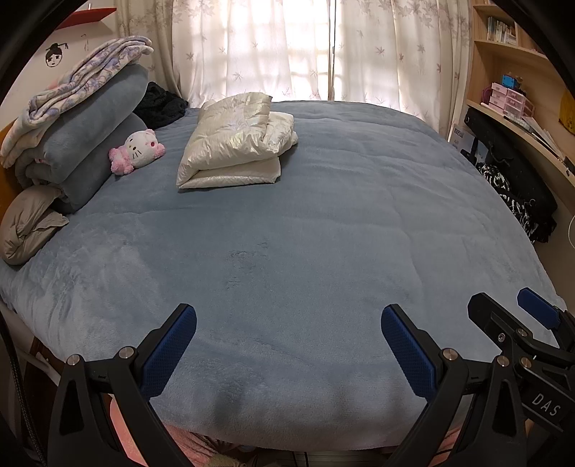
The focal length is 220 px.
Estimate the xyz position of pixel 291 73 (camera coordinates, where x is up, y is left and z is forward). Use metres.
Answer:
(1.022, -0.037, 1.047)

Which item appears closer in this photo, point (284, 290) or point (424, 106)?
point (284, 290)

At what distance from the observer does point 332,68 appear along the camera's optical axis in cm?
97.1

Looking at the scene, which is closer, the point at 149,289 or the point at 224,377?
the point at 224,377

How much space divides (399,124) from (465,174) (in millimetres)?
472

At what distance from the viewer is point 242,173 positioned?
1.697 feet

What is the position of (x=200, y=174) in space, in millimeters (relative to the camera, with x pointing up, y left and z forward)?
(178, 214, 518)

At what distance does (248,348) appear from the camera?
0.899 feet

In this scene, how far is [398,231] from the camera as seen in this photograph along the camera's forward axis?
0.415m

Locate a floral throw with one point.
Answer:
(82, 79)

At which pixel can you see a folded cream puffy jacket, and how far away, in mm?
(237, 143), 463 mm

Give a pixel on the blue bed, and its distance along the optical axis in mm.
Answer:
(323, 222), 439 mm

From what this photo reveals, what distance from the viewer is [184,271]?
1.180 ft

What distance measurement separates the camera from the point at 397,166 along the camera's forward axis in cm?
60.6

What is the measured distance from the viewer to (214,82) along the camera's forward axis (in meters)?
1.068

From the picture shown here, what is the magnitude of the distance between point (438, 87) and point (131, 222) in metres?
1.708

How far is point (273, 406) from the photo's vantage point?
218 millimetres

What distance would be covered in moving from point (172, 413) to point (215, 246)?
0.959 ft

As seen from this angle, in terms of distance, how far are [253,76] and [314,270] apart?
49.60 inches

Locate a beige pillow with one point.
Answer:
[28, 222]

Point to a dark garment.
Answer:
[161,104]

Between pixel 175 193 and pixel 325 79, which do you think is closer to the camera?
pixel 175 193
